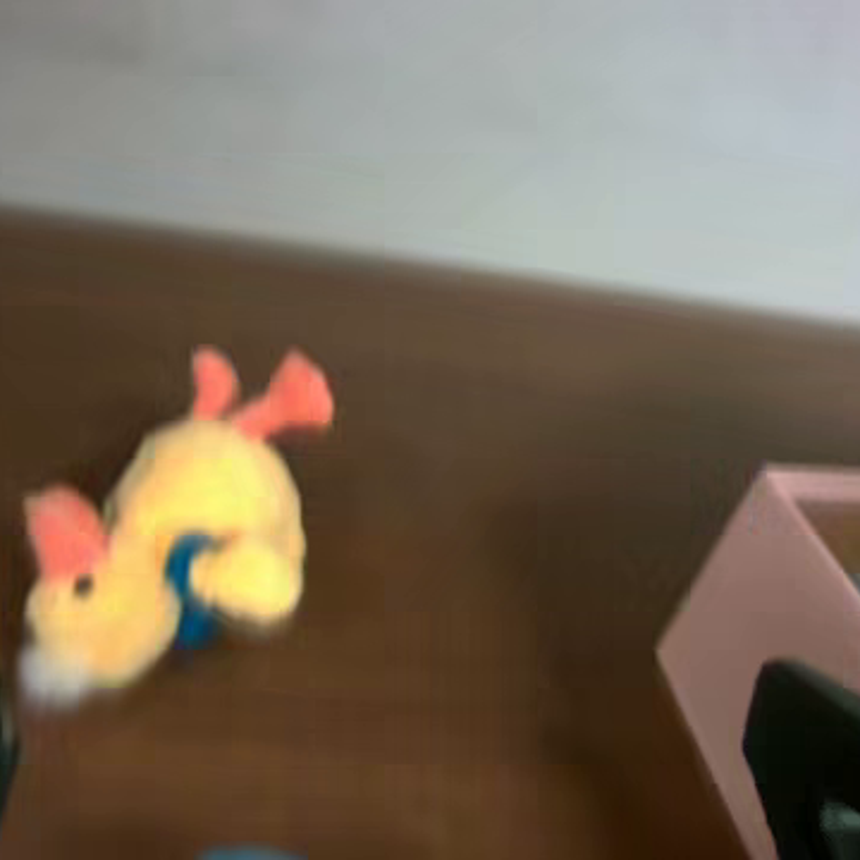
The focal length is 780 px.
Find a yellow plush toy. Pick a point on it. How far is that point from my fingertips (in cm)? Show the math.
Where the fingertips would meet: pixel (379, 706), depth ≈ 9.5 cm
Yellow plush toy: pixel (175, 564), depth ≈ 27.0 cm
Ahead = object depth - fingertip depth = 27.0 - 9.5 = 17.5 cm
Right of the fingertips ≈ -7.3 cm
Down from the fingertips ≈ 1.3 cm
Total distance = sqrt(ahead^2 + right^2 + down^2) = sqrt(17.5^2 + (-7.3)^2 + 1.3^2) = 19.0 cm
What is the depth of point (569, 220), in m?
0.60
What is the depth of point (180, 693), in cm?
27.8
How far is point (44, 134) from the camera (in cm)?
55.4
